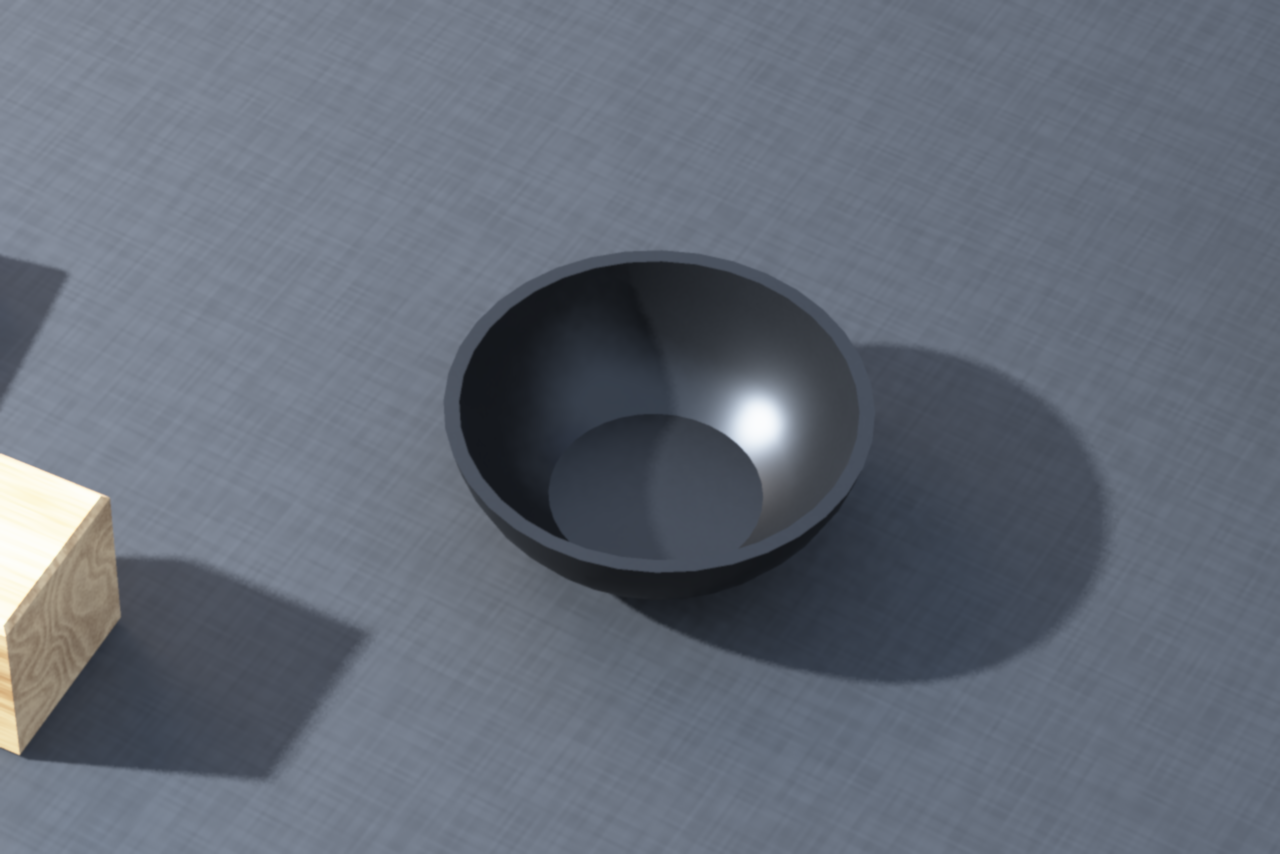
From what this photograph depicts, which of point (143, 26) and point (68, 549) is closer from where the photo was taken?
point (68, 549)

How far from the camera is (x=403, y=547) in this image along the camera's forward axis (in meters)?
0.953

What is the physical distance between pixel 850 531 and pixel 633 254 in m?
0.070

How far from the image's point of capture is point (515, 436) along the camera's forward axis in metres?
0.959

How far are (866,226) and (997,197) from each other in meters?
0.029

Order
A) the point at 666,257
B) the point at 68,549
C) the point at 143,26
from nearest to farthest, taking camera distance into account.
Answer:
the point at 68,549, the point at 666,257, the point at 143,26

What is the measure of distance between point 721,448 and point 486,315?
5.5 cm

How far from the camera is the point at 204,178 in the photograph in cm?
101.8

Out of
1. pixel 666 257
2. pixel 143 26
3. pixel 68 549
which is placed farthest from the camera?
pixel 143 26

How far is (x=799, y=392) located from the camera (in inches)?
37.85

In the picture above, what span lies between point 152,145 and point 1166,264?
21.4 centimetres

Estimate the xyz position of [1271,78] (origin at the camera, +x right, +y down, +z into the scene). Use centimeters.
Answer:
(13.6, -7.5, 104.6)

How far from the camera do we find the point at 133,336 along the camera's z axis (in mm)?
988

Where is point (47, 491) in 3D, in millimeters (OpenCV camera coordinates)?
(-111, 12, 911)

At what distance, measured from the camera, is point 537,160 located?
1024 millimetres

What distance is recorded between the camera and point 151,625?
36.95 inches

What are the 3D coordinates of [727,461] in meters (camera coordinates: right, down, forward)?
(0.017, 0.007, 0.964)

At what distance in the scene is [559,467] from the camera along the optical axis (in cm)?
96.2

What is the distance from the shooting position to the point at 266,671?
0.932 m

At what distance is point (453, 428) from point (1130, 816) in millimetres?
148

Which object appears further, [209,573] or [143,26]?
[143,26]

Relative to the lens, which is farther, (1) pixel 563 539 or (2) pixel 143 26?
(2) pixel 143 26

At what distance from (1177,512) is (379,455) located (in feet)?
0.520
